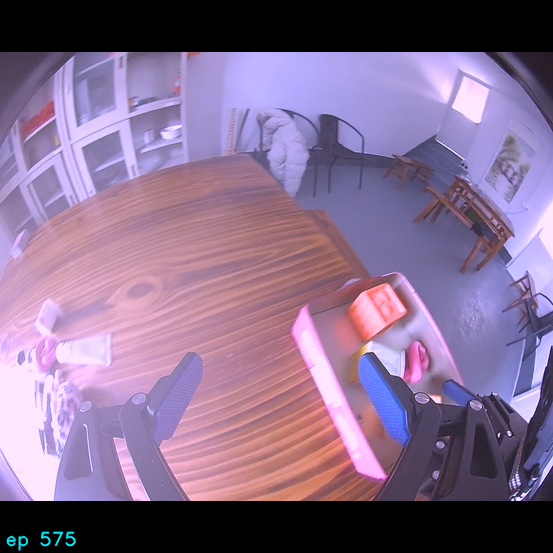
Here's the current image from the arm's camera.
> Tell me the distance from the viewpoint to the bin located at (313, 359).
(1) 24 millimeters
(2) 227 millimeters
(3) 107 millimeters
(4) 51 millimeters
(2) 227 millimeters
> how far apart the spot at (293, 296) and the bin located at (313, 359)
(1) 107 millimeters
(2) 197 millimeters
(1) 107 millimeters
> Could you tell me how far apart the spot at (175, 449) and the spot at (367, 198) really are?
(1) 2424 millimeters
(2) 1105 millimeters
(1) 2424 millimeters
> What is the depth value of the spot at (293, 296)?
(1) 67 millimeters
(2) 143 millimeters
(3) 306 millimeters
(3) 306 millimeters
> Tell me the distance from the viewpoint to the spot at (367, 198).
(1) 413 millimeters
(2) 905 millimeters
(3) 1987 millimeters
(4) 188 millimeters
(3) 1987 millimeters
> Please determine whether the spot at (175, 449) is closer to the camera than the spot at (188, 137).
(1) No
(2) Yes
(2) Yes
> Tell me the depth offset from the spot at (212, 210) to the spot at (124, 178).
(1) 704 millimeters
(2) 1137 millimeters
(1) 704 millimeters
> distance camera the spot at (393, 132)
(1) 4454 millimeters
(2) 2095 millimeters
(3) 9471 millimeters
(2) 2095 millimeters
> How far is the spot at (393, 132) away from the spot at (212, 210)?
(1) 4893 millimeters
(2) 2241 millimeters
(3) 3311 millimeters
(3) 3311 millimeters
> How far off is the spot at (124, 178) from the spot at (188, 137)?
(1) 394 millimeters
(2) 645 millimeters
(2) 645 millimeters
